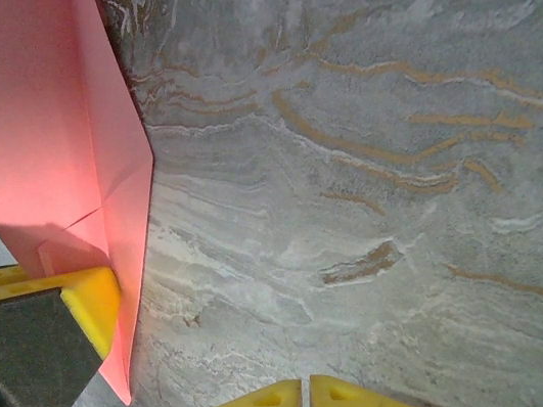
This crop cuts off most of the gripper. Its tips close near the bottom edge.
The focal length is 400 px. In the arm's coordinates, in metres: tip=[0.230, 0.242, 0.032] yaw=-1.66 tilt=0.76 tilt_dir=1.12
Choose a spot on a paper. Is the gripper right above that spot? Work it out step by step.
Paper: at (62, 159)
Going straight down, the gripper lands at: (350, 368)
Offset right in the picture ~ -0.126 m
Offset up in the picture ~ 0.058 m
Picture right, in the arm's axes = (cos(yaw), sin(yaw)) = (cos(-1.66), sin(-1.66)) = (-0.089, -0.996)
Picture up, in the arm's axes = (-sin(yaw), cos(yaw)) = (0.996, -0.089)
Move = offset right * picture right + offset up * picture up = -0.126 * (-0.089, -0.996) + 0.058 * (0.996, -0.089) = (0.069, 0.120) m
New position = tip + move = (0.230, 0.242) + (0.069, 0.120) = (0.299, 0.362) m
Length of the move = sqrt(0.069**2 + 0.120**2) = 0.138 m
Lined up (within 0.02 m)? 0.138 >= 0.02, so no
